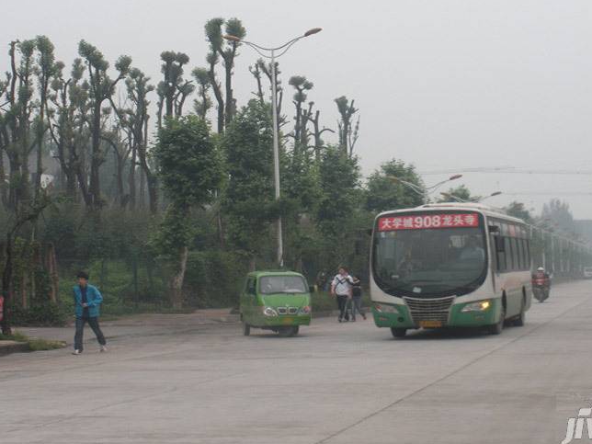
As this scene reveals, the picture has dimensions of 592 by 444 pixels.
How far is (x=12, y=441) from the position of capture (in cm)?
1090

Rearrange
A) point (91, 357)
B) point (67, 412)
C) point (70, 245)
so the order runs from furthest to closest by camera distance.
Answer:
point (70, 245) → point (91, 357) → point (67, 412)

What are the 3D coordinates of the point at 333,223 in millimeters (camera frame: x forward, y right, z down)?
(57754, 1879, 93)

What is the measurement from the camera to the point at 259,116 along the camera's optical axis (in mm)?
46619

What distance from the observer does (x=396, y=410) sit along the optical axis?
12709mm

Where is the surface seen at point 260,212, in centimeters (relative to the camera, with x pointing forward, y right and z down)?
(4364, -135, -35)

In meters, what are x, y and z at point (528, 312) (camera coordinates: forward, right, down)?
(43.50, 8.85, 3.44)

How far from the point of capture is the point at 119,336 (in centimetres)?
3251

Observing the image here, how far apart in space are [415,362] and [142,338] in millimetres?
13357

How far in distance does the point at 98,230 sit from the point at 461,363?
133 ft

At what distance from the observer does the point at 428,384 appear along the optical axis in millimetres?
15638

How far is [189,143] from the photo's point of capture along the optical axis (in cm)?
4269

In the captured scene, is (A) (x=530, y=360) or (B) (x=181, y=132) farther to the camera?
(B) (x=181, y=132)

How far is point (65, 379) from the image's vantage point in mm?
18242

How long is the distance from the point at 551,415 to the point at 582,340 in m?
13.3

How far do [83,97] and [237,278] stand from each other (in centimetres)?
2405

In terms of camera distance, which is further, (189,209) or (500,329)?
(189,209)

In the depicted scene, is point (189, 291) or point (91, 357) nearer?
point (91, 357)

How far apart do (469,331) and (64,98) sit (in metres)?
43.1

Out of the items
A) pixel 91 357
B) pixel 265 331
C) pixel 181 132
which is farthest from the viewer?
pixel 181 132

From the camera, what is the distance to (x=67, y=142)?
66895 mm

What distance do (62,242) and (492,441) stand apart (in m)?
49.6

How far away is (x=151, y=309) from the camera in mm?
45217
